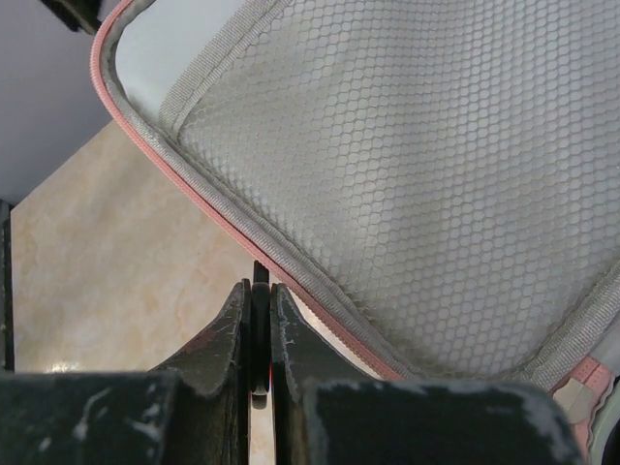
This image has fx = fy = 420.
Camera-to-spot at [574, 111] range? (in metres)
roughly 0.157 m
closer one? the spot at [44, 114] / the spot at [102, 42]
the spot at [102, 42]
quick check: the spot at [563, 32] or the spot at [21, 258] closer to cam?
the spot at [563, 32]
